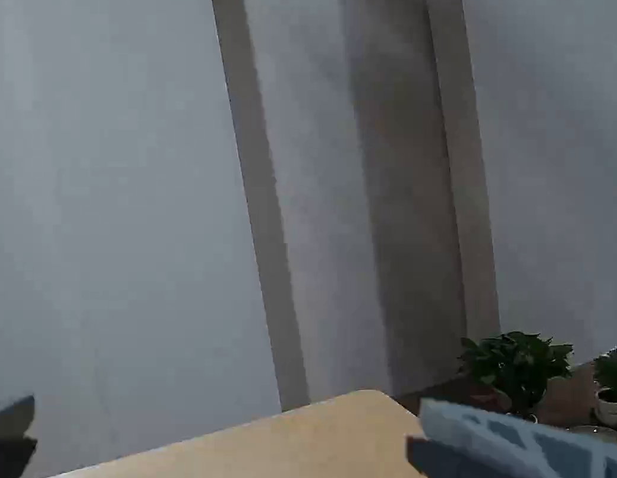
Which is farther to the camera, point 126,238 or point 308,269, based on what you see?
point 308,269

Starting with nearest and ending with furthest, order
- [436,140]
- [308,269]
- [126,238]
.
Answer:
[126,238]
[308,269]
[436,140]

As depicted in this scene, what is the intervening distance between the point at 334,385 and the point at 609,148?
4.212 ft

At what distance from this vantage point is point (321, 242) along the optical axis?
6.313 feet

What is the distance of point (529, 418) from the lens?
1657 mm

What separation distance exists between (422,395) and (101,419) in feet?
3.625

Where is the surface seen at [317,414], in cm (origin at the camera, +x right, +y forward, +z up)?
(1.0, 47.1, -14.3)

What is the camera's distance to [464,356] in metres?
1.865

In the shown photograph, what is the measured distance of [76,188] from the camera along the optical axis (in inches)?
56.20

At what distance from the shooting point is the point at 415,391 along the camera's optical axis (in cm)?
213.2

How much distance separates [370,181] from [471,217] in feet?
1.198

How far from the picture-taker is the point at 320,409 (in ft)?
1.570

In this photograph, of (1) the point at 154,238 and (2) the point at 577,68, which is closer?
(1) the point at 154,238

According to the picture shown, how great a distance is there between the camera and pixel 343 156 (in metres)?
1.923

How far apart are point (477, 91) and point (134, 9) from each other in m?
1.075

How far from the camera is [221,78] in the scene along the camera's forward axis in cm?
154.2

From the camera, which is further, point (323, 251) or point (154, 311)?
point (323, 251)

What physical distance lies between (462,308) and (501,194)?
0.465 m

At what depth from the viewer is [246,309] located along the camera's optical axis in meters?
1.643

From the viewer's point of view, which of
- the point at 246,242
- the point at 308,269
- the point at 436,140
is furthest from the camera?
the point at 436,140

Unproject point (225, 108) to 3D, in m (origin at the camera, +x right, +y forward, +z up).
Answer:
(-0.217, 1.556, 0.355)

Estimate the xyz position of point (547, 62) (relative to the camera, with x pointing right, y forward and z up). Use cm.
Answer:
(80.4, 195.8, 58.6)

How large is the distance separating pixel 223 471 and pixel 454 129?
1.761 metres
